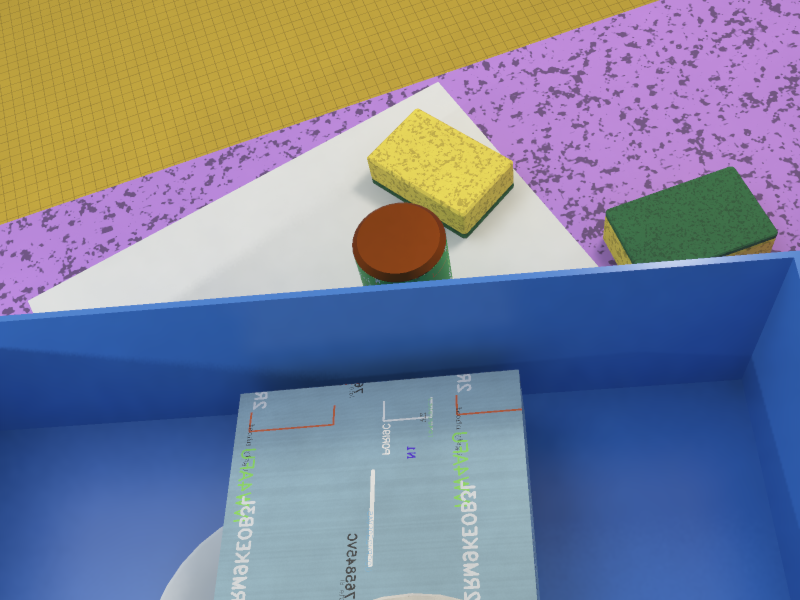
- Figure out whether the spot at pixel (402, 110) or the sponge located at (690, 222) is nearer the camera.
- The sponge located at (690, 222).
- is the spot at pixel (722, 469) further away than 100 centimeters from cam
Write 1 for yes and 0 for no.
- 0
- Depth ordering question: the spot at pixel (524, 575) in front of the spot at pixel (630, 376) relative to the camera? Write 1 for yes and 0 for no.
- 1
- Tell me the distance from the viewpoint to the spot at pixel (279, 450).
- 62.8 centimeters.
- What is the distance between the camera and the spot at pixel (148, 337)?
- 62.2 centimeters.
- Between the sponge located at (690, 222) and the spot at pixel (148, 337), how far is it?
- 41.2 centimeters.
